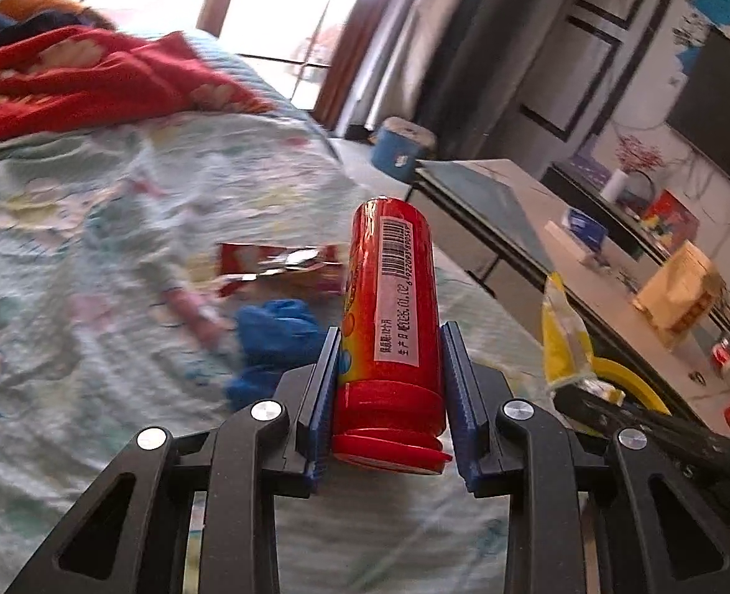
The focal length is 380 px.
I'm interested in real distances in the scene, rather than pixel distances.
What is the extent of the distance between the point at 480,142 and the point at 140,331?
92.06 inches

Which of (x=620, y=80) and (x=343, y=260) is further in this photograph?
(x=620, y=80)

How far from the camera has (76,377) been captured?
16.1 cm

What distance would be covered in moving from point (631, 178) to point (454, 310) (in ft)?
7.26

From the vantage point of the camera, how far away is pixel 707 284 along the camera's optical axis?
67.3 centimetres

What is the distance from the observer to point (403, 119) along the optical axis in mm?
1891

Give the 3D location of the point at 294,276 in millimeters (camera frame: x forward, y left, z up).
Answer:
(269, 50, 14)

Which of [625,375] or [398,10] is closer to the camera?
[625,375]

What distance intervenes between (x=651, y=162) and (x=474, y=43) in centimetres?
126.4

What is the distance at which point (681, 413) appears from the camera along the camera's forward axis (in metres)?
0.65

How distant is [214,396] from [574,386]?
20.9 cm

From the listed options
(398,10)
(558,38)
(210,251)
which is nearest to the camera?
(210,251)

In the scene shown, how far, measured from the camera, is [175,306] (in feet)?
0.74

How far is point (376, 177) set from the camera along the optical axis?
183.8cm

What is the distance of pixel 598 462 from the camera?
0.06 meters

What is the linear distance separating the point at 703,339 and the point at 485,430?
149.4cm

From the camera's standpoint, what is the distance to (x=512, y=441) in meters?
0.07

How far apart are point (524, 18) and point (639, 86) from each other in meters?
0.83

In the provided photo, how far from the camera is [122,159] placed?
0.29m

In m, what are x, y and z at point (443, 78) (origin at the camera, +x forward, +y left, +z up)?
(1.938, -0.447, 1.261)

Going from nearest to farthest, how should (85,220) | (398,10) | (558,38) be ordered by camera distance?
(85,220), (398,10), (558,38)

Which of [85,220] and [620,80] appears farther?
[620,80]

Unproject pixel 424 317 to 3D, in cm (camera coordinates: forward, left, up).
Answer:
(10.9, -1.7, -0.6)
